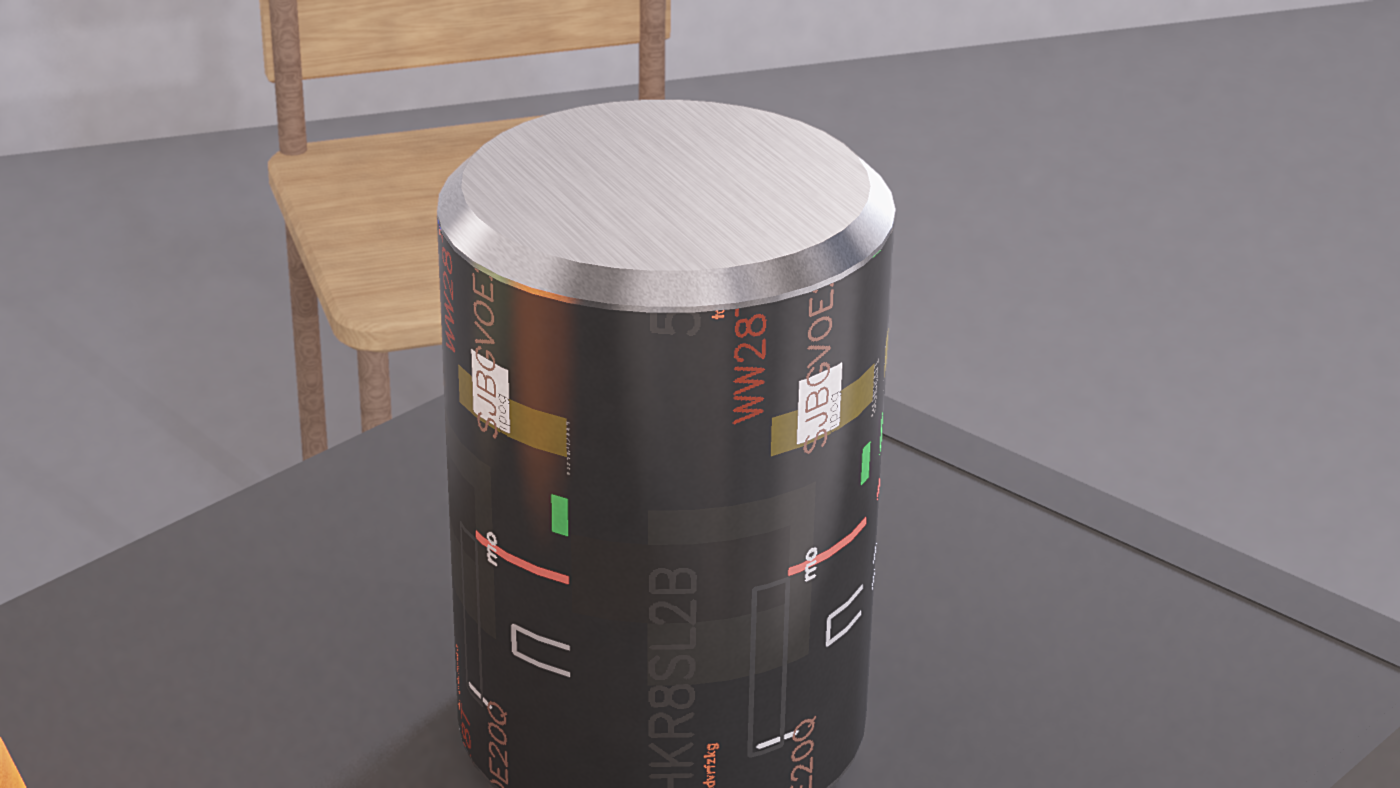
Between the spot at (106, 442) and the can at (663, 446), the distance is 9 feet.
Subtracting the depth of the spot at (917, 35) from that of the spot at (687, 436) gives -12 feet.
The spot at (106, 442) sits 10 feet from the camera.
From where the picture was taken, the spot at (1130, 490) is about 9 feet away.
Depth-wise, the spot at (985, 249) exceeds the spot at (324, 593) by 10 feet.
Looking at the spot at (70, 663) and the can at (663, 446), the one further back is the spot at (70, 663).
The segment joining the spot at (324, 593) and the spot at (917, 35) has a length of 12 feet.
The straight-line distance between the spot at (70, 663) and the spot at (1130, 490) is 8 feet.
